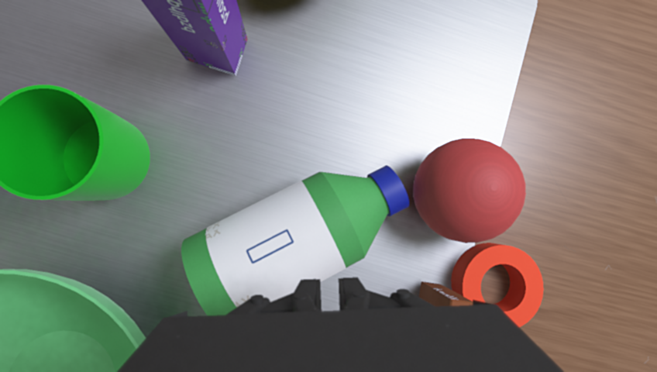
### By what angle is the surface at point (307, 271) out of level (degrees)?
36 degrees

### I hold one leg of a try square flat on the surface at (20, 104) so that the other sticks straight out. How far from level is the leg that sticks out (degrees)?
0 degrees

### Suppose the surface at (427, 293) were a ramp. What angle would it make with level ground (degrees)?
90 degrees

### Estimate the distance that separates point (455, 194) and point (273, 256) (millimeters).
107 millimetres

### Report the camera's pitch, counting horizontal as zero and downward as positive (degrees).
84 degrees

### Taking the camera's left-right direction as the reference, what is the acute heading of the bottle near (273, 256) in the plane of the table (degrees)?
27 degrees

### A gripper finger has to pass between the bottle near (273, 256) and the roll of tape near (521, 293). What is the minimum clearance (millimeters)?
60 millimetres

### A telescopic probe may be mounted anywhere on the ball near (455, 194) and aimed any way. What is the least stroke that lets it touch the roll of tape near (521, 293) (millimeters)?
13 millimetres

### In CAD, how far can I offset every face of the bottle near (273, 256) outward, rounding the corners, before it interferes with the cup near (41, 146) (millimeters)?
52 millimetres

